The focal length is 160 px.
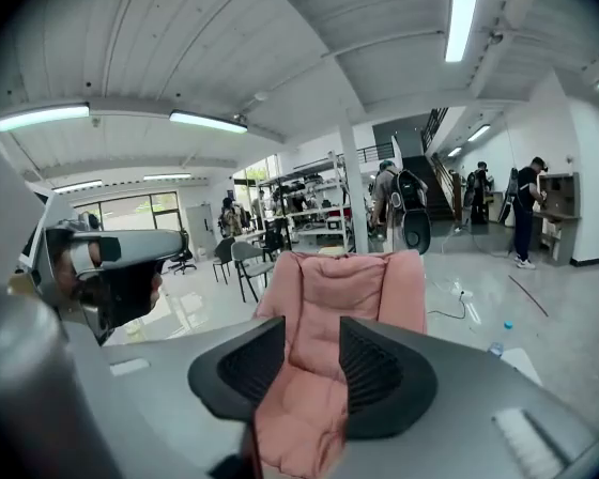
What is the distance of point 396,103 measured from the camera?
1966 mm

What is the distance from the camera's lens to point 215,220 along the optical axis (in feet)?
17.164

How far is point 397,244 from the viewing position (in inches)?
56.52

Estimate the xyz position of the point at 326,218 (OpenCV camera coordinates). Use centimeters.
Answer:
(47.3, -36.6, 279.1)

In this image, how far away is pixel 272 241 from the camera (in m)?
2.966

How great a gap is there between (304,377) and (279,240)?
2.567 metres

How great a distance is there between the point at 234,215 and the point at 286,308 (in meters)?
3.127

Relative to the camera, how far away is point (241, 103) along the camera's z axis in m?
1.980

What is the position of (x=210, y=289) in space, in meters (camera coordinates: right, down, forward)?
(-1.753, 0.962, 2.930)

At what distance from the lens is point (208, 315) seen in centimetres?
209.0

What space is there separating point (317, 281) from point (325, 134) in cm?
314.8

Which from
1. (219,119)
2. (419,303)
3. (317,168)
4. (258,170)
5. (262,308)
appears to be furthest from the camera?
(258,170)

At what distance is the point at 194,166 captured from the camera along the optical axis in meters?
3.425

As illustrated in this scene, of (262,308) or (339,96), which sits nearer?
(262,308)

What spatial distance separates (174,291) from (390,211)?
430.7 centimetres

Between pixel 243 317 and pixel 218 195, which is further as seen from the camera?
pixel 218 195

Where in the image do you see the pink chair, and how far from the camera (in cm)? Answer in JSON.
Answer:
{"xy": [327, 290], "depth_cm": 64.9}

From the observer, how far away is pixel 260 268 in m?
1.965
